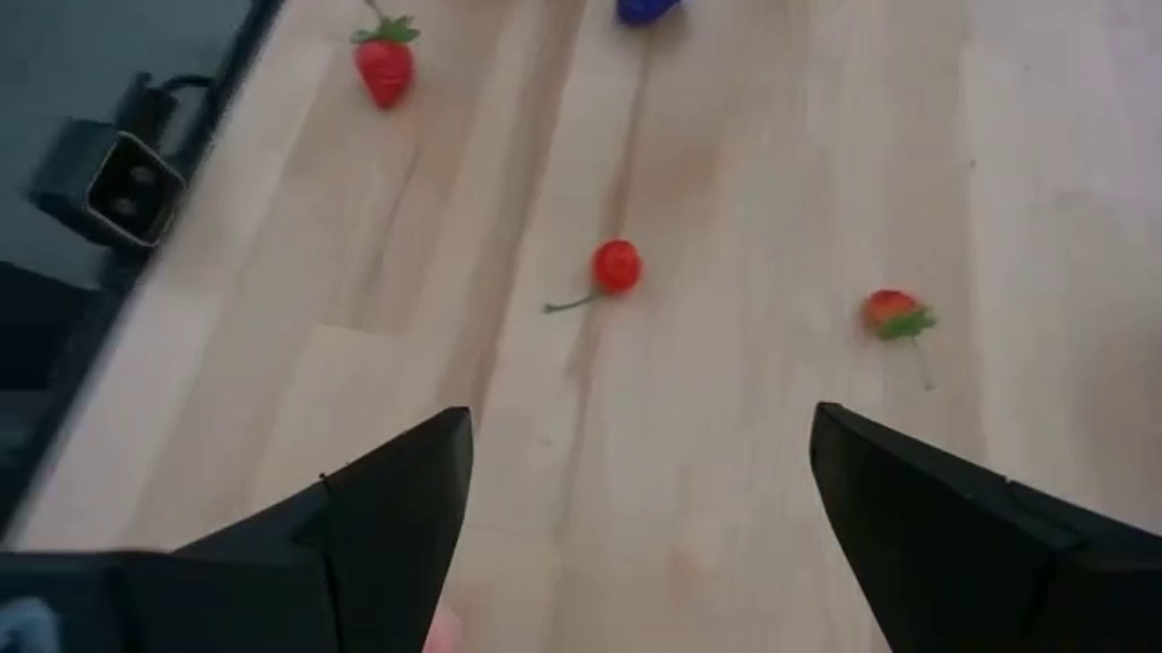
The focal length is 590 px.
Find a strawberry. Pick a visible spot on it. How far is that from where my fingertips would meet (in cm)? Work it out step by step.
Where the fingertips would meet: pixel (639, 430), depth: about 10.9 cm
Strawberry: pixel (385, 64), depth: about 32.0 cm
Forward = object depth - fingertip depth = 32.0 - 10.9 = 21.1 cm
Right of the fingertips: about -11.8 cm
Down from the fingertips: about -16.4 cm
Total distance = sqrt(forward^2 + right^2 + down^2) = sqrt(21.1^2 + (-11.8)^2 + (-16.4)^2) = 29.2 cm
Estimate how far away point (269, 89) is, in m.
0.341
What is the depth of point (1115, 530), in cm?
6.1
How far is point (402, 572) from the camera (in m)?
0.075
